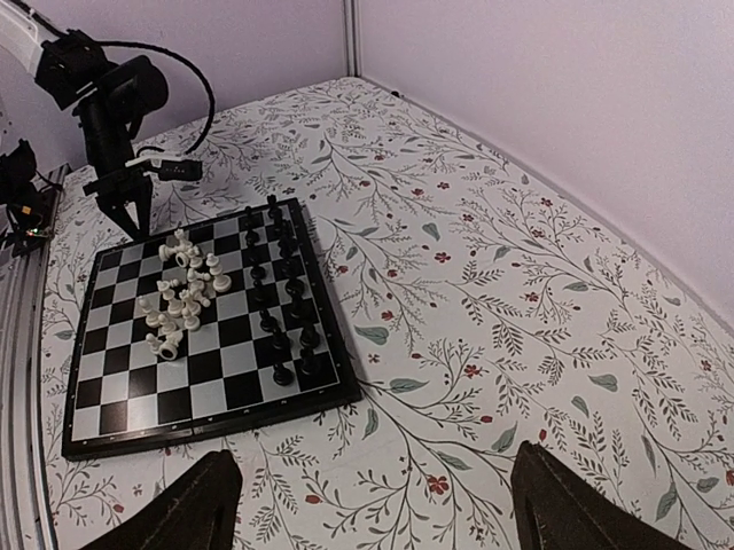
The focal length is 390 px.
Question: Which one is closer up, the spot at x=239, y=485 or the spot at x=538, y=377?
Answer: spot at x=239, y=485

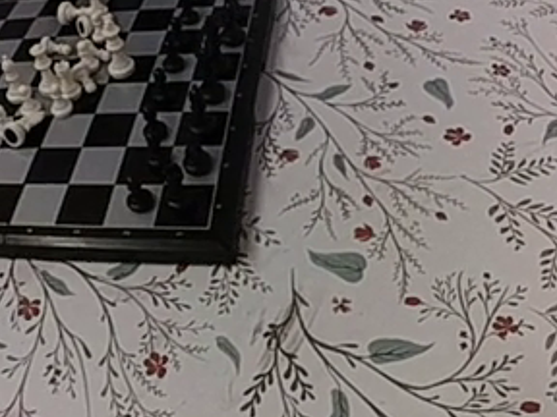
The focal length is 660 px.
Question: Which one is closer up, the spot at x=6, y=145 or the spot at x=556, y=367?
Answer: spot at x=556, y=367

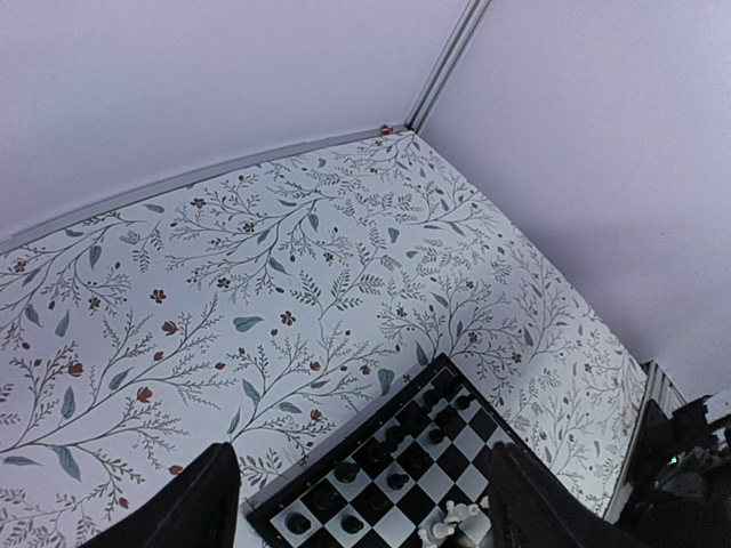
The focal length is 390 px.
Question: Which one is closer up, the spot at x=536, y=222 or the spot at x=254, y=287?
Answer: spot at x=254, y=287

